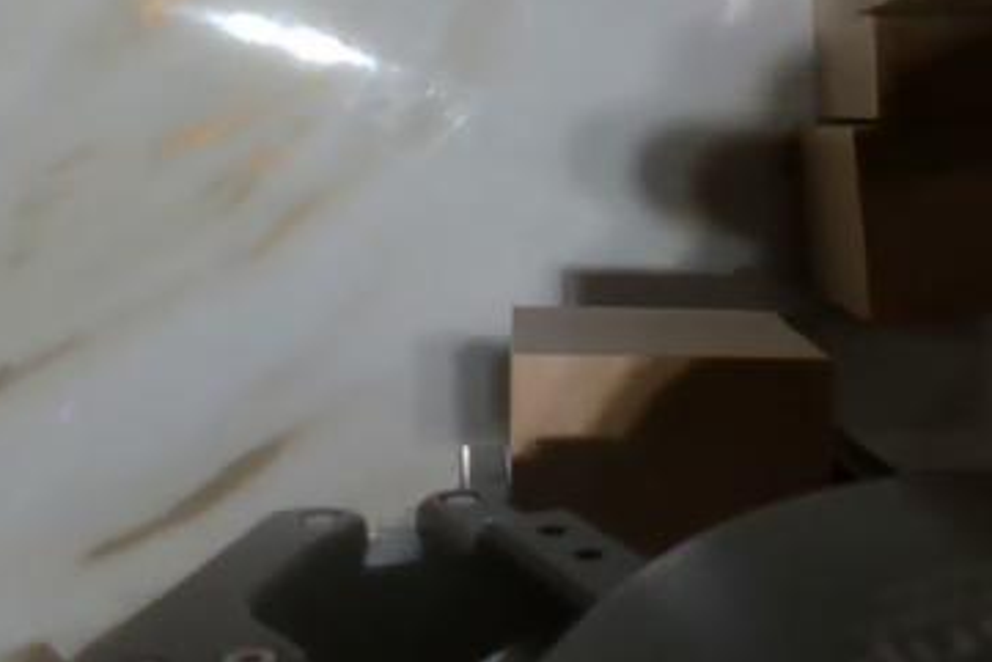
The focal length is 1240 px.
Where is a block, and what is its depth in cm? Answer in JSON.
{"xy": [935, 199], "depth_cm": 30.0}
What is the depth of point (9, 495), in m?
0.364
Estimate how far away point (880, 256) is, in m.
0.301
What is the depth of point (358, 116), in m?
0.352
